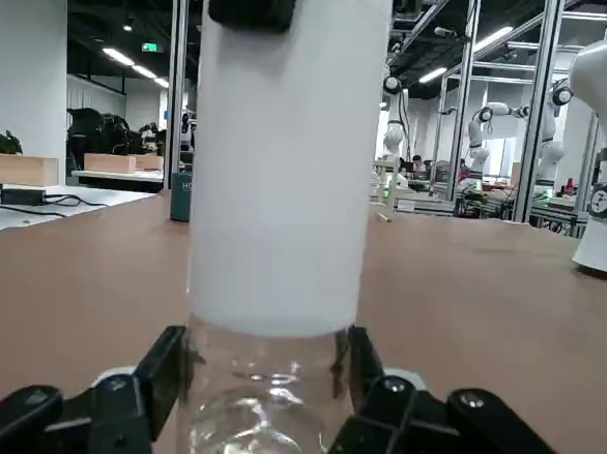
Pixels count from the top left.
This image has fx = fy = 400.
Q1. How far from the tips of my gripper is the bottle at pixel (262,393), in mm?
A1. 28 millimeters.

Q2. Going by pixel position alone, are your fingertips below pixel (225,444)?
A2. No.

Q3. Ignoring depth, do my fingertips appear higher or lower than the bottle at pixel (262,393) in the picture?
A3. Higher.

